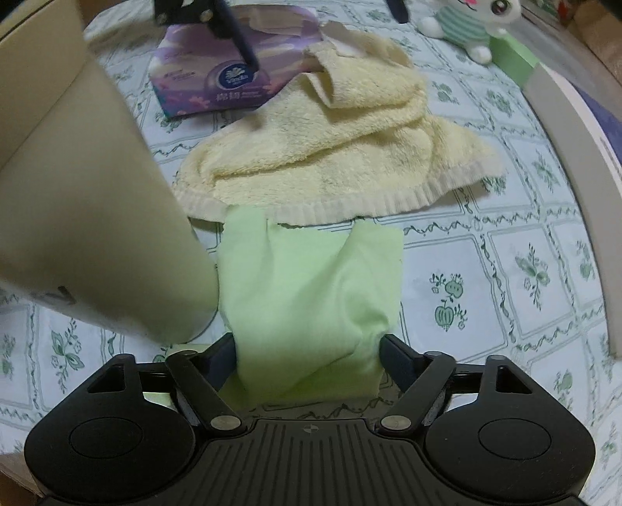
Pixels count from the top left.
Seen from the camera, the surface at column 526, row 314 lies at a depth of 6.3 inches.
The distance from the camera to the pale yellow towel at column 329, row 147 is 7.0 inches.
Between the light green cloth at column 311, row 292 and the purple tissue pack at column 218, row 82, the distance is 6.6 inches.
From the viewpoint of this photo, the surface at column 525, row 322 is 6.2 inches away.
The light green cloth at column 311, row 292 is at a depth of 5.9 inches.
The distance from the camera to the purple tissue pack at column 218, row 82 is 6.9 inches.
